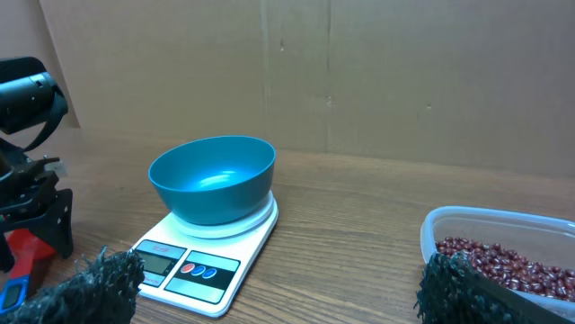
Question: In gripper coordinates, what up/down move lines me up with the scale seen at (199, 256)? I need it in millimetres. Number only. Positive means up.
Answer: -172

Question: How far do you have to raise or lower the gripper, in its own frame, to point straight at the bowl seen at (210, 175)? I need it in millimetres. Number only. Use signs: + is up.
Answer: -143

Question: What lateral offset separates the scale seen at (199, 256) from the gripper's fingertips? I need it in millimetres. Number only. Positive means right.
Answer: -102

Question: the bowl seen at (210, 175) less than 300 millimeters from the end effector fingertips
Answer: no

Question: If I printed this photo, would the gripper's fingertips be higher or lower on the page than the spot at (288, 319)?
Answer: higher

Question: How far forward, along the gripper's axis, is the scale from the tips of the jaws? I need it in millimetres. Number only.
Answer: 190

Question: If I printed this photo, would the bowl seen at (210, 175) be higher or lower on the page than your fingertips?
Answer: higher

